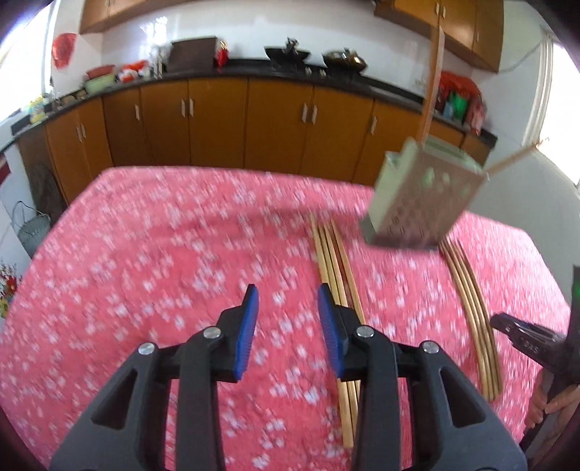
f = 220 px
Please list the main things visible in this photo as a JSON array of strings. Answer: ["tablecloth", "light green container", "wooden sticks", "cabinets", "dark countertop", "pans", "black gripper fingers", "robotic arm part", "human hand"]
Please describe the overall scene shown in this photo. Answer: The photo shows a kitchen in which a table is covered with a pinkish-red cloth, with thin wooden sticks and a light green container resting on it. Black gripper fingers extend into the foreground, and part of another robotic device and a human hand are visible at the right edge. Brown cabinets with a dark countertop line the background.
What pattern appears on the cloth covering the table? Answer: Small white floral pattern
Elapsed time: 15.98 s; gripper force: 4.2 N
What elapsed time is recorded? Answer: 15.98 s
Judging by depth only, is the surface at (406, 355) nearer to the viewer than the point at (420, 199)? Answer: yes
